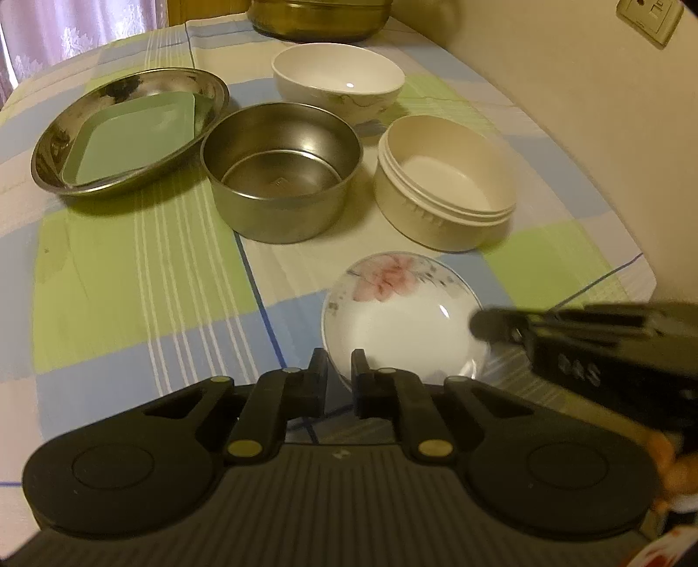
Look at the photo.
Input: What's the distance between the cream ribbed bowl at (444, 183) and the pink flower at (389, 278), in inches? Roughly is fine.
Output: 6
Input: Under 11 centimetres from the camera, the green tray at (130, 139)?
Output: No
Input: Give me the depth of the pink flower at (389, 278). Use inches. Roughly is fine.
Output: 8
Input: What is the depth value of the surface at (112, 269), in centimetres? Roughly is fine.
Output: 19
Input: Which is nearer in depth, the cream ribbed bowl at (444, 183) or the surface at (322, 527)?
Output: surface at (322, 527)
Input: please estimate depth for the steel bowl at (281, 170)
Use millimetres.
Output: 257
